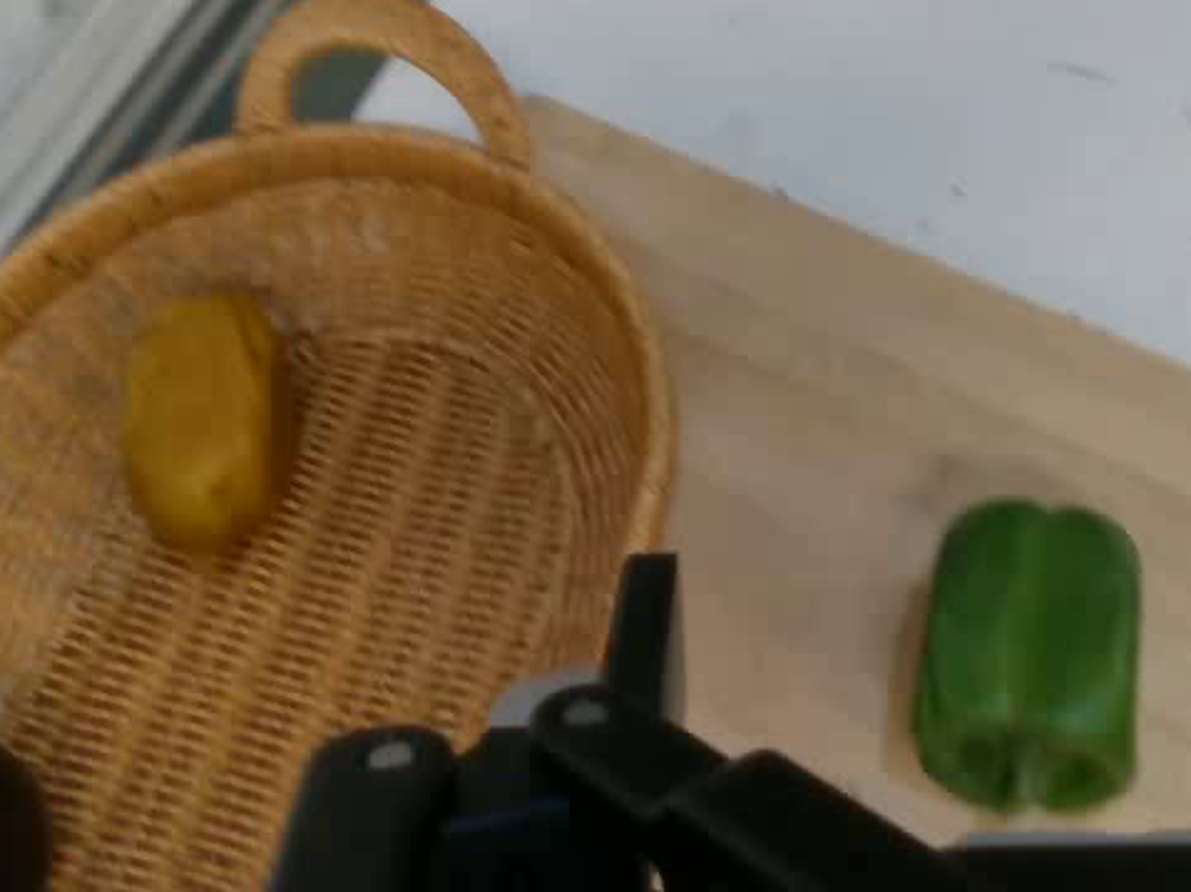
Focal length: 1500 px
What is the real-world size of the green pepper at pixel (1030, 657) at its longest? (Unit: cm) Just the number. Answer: 9.0
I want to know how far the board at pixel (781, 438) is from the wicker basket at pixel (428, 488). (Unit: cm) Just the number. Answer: 12.6
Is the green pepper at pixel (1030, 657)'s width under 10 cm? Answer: Yep
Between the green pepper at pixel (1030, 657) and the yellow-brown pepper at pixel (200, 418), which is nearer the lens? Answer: green pepper
